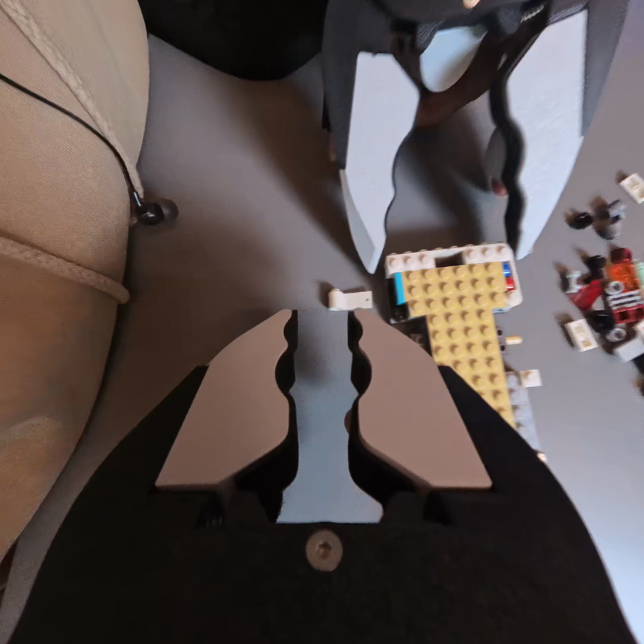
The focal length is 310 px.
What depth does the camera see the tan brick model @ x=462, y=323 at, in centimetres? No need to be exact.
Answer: ~16 cm
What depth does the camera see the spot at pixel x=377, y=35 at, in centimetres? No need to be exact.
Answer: ~12 cm
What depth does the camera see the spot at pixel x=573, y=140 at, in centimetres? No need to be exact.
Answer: ~13 cm
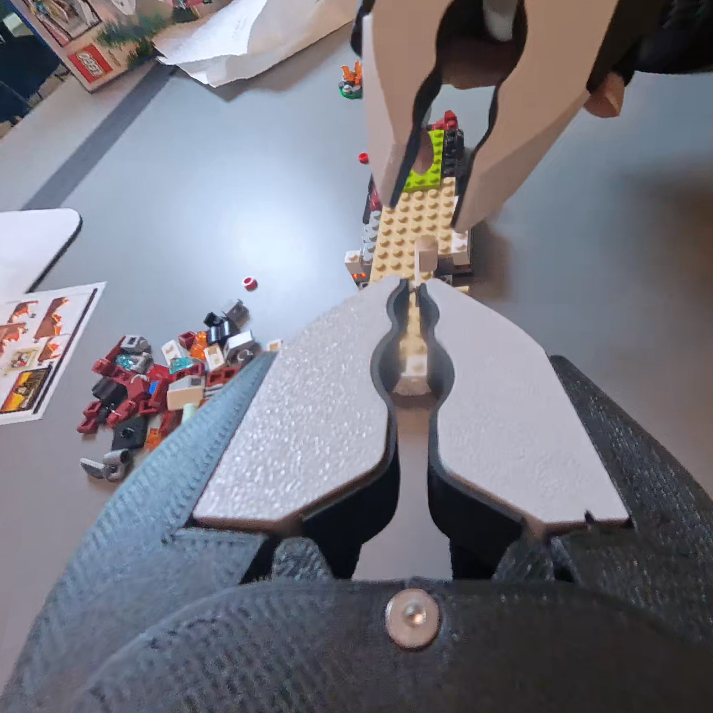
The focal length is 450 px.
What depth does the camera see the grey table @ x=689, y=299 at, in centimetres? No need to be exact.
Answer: ~18 cm
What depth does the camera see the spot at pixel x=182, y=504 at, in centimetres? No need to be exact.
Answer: ~7 cm
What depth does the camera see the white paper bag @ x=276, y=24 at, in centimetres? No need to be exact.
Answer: ~39 cm
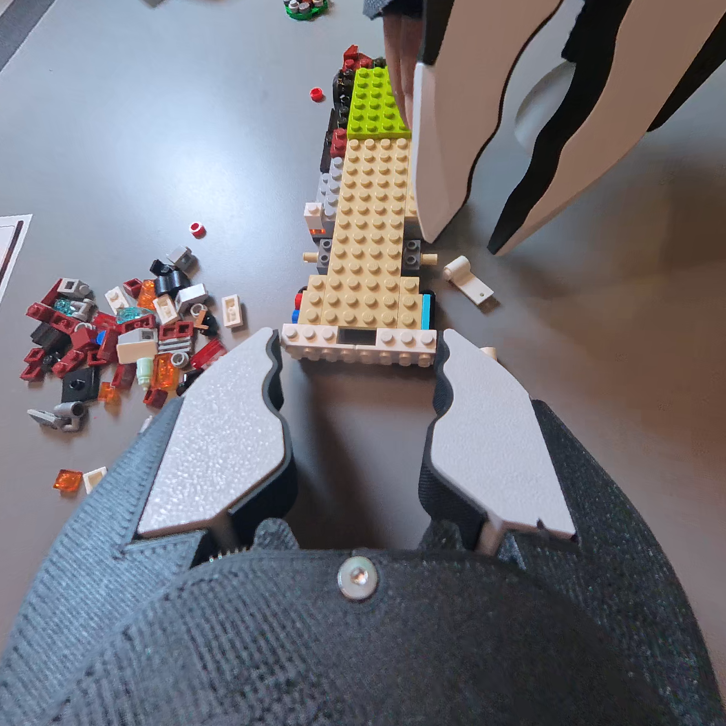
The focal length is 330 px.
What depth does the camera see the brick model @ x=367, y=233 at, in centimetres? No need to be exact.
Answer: ~15 cm
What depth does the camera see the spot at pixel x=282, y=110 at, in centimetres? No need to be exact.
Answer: ~21 cm
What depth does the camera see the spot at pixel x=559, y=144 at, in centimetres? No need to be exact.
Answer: ~10 cm
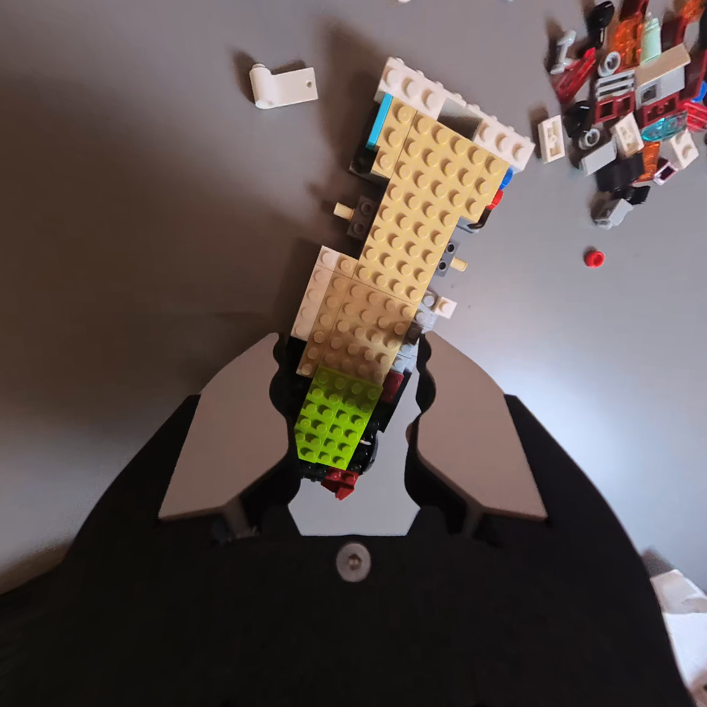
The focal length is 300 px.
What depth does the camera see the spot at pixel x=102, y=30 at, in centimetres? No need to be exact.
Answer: ~11 cm
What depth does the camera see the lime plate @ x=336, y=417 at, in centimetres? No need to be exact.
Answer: ~14 cm
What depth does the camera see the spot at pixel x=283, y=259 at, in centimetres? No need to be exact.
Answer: ~14 cm
